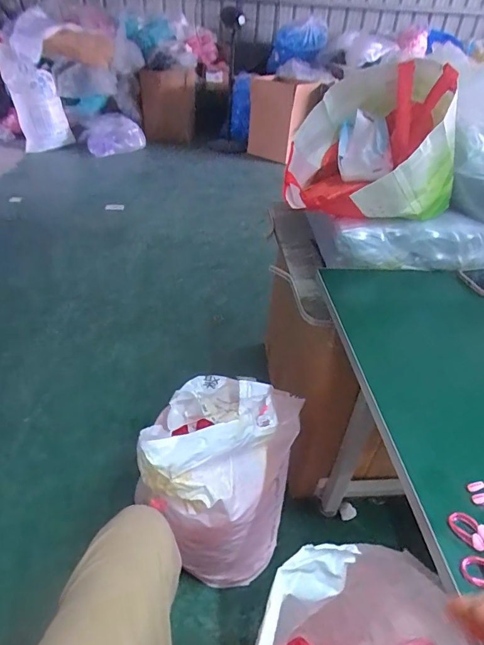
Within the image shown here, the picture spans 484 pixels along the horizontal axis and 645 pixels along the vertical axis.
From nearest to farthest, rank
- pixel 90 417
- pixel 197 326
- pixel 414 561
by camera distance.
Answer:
pixel 414 561
pixel 90 417
pixel 197 326

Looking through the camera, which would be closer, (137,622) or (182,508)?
(137,622)

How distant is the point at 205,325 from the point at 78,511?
1.08m

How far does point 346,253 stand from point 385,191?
0.13m

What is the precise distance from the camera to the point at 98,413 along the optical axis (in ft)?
5.00

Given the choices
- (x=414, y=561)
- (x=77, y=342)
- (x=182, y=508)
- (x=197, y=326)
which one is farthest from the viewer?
(x=197, y=326)

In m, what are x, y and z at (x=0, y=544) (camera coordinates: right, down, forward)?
(-0.670, 0.616, 1.139)

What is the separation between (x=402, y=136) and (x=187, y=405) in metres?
0.72

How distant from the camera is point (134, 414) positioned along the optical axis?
146.6cm

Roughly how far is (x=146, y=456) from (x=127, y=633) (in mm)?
270

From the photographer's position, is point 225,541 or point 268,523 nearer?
point 225,541

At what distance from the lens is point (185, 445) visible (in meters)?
0.73

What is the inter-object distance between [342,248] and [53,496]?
113.1cm

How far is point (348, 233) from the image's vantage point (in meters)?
0.76

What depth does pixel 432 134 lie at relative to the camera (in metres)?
0.65

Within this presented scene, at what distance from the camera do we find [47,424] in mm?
1494

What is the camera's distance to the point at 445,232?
2.573 ft

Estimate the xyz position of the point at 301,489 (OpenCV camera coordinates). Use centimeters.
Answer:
(17.4, 48.9, 120.2)

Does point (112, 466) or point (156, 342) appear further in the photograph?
point (156, 342)

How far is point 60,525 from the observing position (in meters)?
1.17

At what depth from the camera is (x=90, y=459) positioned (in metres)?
1.36

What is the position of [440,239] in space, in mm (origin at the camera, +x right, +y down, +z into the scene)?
(382, -159, 787)

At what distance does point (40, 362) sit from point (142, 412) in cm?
59.0
